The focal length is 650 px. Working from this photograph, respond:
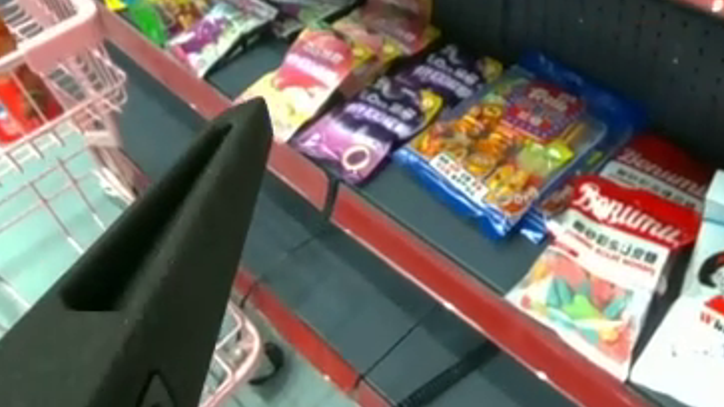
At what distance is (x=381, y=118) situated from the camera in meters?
0.770

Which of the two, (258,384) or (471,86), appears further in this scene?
(258,384)

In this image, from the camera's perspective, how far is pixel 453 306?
0.648 m

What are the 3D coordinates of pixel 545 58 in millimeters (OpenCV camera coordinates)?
(222, -174, 763)

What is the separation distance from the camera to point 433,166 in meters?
0.680

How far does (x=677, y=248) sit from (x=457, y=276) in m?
0.203

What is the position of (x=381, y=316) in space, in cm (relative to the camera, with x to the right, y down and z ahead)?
(3.6, 17.8, 107.2)

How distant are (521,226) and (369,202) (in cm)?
16.2

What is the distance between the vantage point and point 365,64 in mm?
818

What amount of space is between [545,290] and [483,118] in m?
0.222

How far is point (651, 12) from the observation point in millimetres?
631

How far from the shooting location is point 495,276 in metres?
0.619

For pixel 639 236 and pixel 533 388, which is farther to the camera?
pixel 533 388

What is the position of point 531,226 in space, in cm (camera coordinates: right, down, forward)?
(16.8, 2.4, 63.7)

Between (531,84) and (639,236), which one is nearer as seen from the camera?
(639,236)

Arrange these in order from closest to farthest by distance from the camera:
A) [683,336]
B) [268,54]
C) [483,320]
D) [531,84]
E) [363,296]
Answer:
[683,336] → [483,320] → [531,84] → [268,54] → [363,296]

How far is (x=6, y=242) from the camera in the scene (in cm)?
146.4

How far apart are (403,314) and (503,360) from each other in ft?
0.574

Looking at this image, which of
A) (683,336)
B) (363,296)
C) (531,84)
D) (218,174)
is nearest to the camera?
(218,174)

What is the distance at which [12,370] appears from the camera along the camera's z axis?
0.267 feet

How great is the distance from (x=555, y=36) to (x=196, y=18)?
20.18 inches

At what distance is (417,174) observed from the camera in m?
0.692

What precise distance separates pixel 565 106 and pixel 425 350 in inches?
18.58
